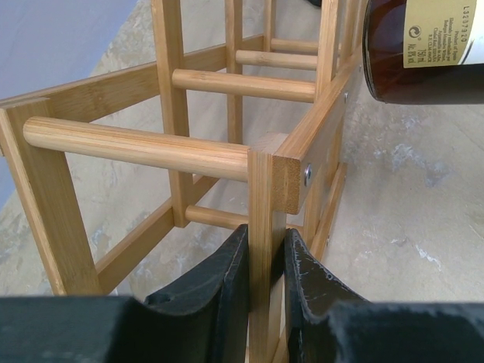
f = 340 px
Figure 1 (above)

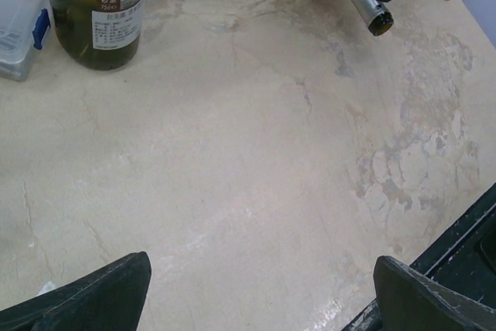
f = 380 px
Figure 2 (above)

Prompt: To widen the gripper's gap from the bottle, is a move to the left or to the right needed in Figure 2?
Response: Right.

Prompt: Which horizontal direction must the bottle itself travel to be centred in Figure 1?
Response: Left.

